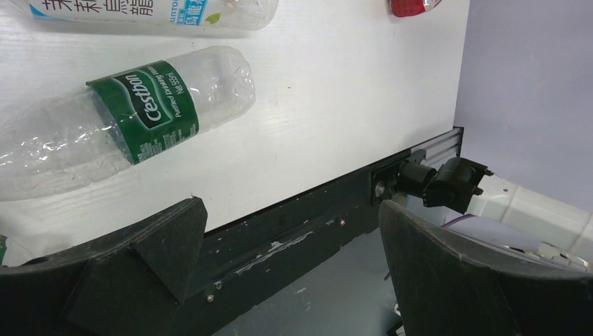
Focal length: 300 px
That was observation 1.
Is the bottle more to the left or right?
Left

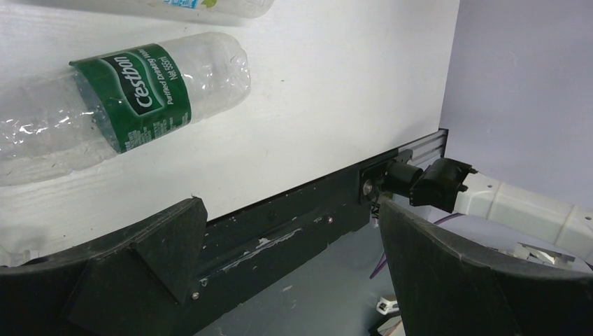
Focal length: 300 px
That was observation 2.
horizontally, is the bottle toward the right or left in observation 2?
Left

